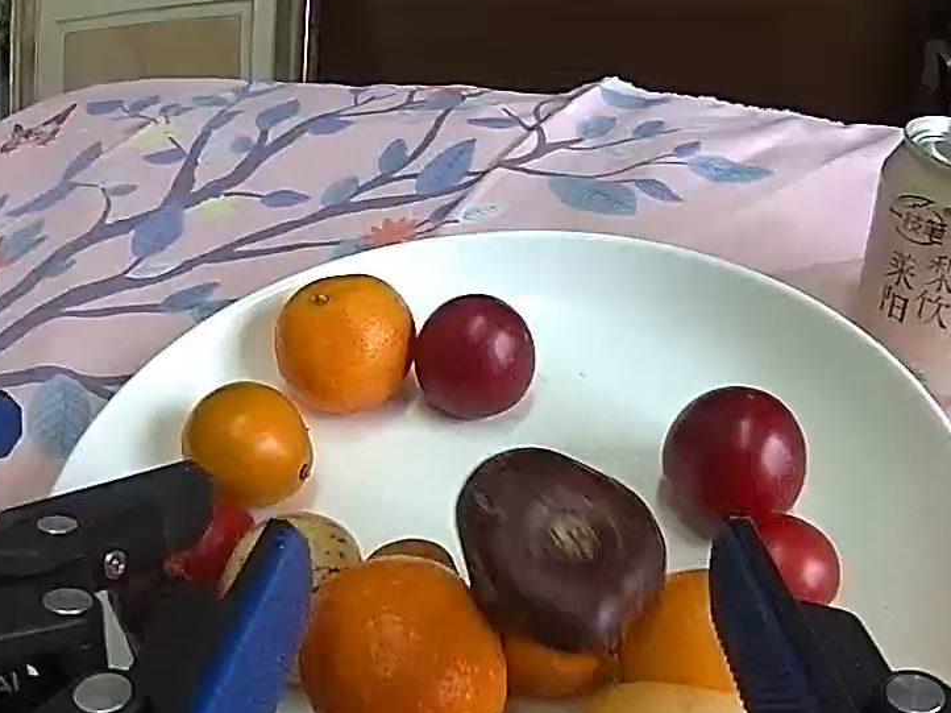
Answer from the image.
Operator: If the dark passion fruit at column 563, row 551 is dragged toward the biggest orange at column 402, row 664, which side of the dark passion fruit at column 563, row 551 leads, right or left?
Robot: left
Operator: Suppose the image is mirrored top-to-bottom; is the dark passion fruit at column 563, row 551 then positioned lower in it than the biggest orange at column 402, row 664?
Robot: yes
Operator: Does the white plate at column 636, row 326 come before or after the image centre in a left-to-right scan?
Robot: after
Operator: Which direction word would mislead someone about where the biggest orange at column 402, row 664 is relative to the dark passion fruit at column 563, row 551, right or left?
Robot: right
